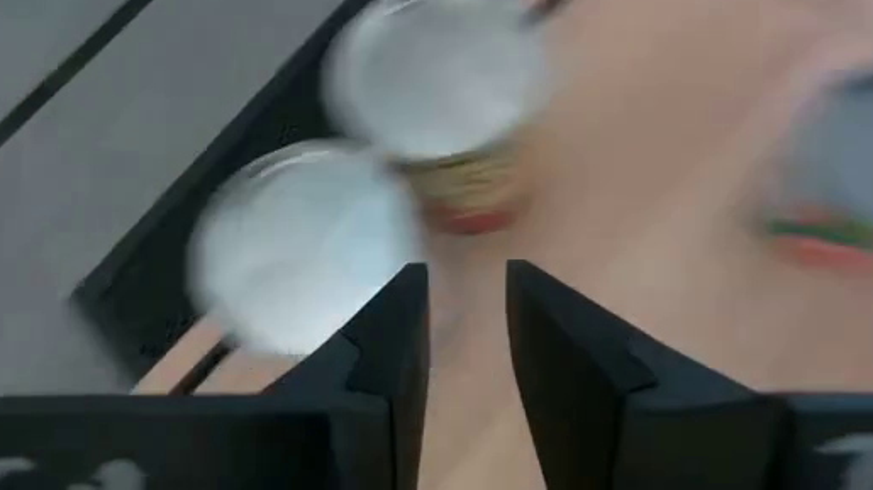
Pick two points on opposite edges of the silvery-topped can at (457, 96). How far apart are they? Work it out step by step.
Physical size ≈ 6.4 cm
Opposite edges: (390, 160), (532, 25)
Size in the image = √((532 − 390)² + (160 − 25)²) = 196 px
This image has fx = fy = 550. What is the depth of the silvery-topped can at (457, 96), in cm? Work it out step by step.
Distance = focal length × physical size ÷ size in the image = 550 × 6.4 ÷ 196 = 18.0 cm
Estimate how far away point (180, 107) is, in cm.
132.6
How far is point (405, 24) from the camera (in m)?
0.18
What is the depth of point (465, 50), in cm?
17.7
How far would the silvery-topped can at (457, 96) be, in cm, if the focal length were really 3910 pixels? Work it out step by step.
Distance = focal length × physical size ÷ size in the image = 3910 × 6.4 ÷ 196 = 127.7 cm
